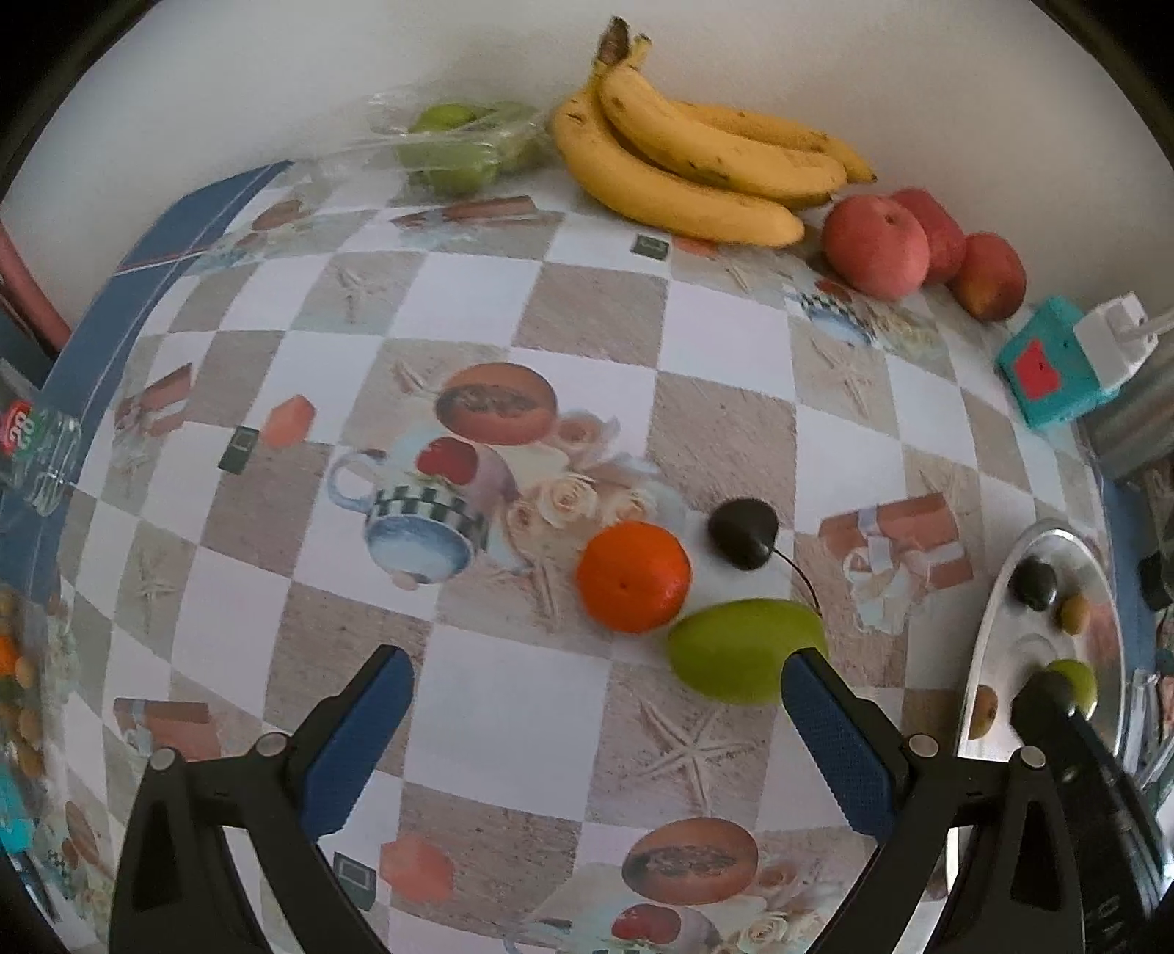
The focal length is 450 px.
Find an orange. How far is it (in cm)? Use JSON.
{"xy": [633, 574], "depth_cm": 13.6}
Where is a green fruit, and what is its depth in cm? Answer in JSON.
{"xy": [727, 650], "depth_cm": 13.0}
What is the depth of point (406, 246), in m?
0.21
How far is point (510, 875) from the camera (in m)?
0.12
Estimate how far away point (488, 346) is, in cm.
19.2
